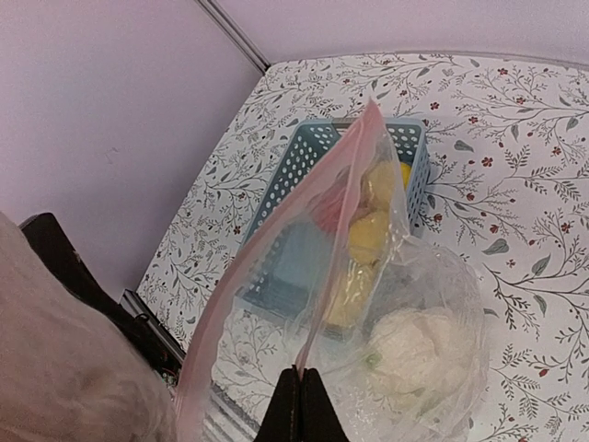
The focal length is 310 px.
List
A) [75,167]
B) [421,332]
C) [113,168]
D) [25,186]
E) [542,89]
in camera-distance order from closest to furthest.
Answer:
[421,332], [542,89], [25,186], [75,167], [113,168]

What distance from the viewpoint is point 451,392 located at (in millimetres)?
260

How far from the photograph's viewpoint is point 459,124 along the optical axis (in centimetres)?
42.1

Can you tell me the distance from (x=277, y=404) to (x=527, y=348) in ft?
1.088

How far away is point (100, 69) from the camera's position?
54.2cm

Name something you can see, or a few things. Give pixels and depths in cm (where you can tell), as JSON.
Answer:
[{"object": "bag", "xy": [414, 305], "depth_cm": 29.9}, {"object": "white cauliflower", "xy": [419, 354], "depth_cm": 27.0}, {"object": "pink zipper", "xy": [213, 328]}]

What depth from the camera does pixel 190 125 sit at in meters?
0.747

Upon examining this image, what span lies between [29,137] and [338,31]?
0.699m

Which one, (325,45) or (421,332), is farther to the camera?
(325,45)

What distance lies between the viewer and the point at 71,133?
0.533 m

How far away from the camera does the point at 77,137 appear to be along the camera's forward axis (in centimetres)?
54.7

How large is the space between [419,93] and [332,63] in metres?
0.258

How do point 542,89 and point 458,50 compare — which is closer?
point 542,89

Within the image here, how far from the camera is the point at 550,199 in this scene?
0.999 ft

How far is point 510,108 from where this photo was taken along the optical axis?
0.382 metres

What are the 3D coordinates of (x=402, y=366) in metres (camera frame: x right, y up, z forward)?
(0.103, -0.142, 0.268)

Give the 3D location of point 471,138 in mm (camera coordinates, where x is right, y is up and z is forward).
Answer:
(258, 119, 402)

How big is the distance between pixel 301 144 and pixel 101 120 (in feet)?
1.501
